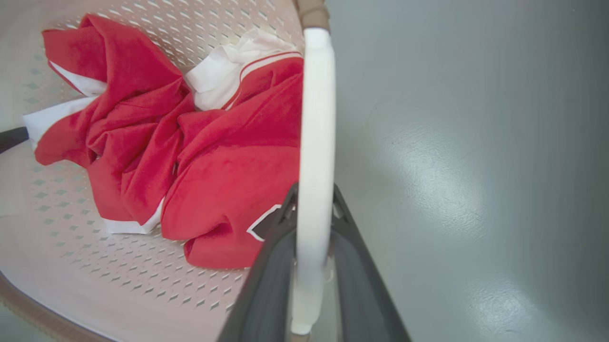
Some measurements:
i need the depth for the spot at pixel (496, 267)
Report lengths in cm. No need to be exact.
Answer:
19
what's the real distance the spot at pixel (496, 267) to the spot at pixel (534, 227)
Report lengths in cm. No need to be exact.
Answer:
4
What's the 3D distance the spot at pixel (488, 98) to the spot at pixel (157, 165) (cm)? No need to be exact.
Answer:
28
